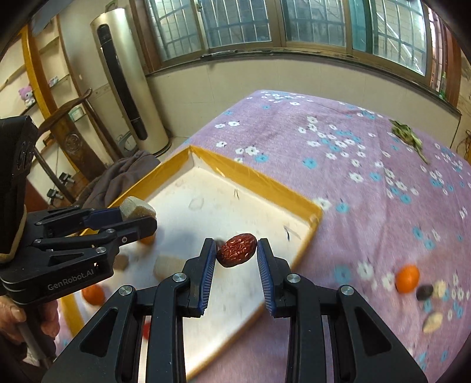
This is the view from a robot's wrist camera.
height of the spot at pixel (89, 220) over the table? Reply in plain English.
Its height is 10.2 cm.

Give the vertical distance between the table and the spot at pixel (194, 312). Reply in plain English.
Its height is 11.4 cm.

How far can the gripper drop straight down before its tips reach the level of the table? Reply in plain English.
The drop is 7.1 cm.

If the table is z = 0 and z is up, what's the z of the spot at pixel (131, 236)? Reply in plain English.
Its height is 9.2 cm.

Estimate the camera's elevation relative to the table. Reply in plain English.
The camera is at 19.2 cm.

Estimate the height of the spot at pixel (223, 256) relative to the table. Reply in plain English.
It's 8.0 cm up.

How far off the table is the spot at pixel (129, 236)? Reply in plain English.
It's 9.3 cm up.

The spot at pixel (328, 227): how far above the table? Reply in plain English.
It's 0.0 cm up.

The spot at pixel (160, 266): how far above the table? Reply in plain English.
Its height is 3.2 cm.

